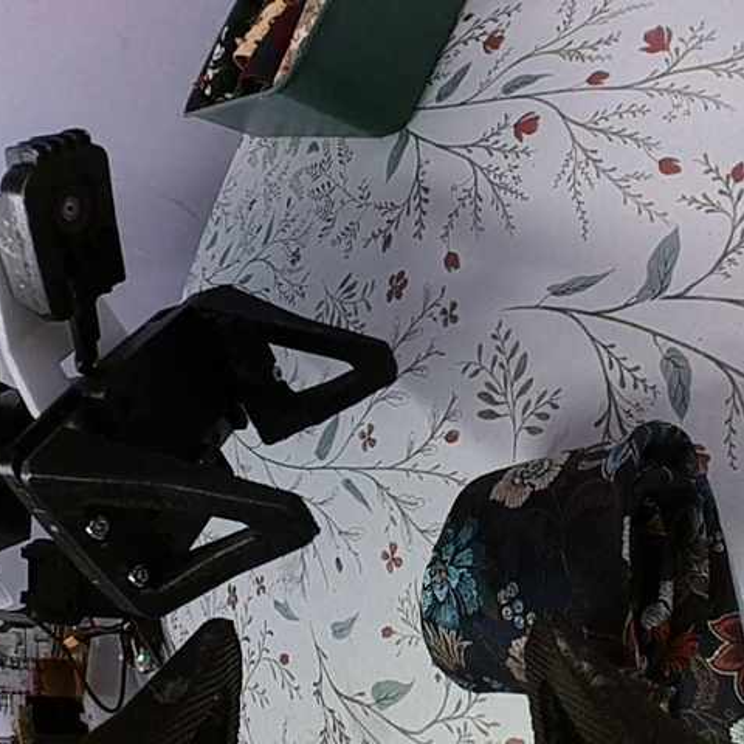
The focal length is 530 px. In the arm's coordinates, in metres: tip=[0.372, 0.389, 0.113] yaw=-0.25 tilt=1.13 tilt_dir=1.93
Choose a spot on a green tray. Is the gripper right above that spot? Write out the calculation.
Green tray: pixel (354, 84)
Where the gripper would land: (498, 622)
Offset right in the picture ≈ -0.065 m
Offset up in the picture ≈ 0.261 m
Picture right, in the arm's axes = (cos(yaw), sin(yaw)) = (cos(-0.25), sin(-0.25)) = (0.969, -0.247)
Picture up, in the arm's axes = (-sin(yaw), cos(yaw)) = (0.247, 0.969)
Move = offset right × picture right + offset up × picture up = -0.065 × (0.969, -0.247) + 0.261 × (0.247, 0.969) = (0.001, 0.269) m
New position = tip + move = (0.372, 0.389) + (0.001, 0.269) = (0.373, 0.658) m
Distance to move = √(0.001² + 0.269²) = 0.269 m
Lined up (within 0.02 m)? 0.269 ≥ 0.02, so no
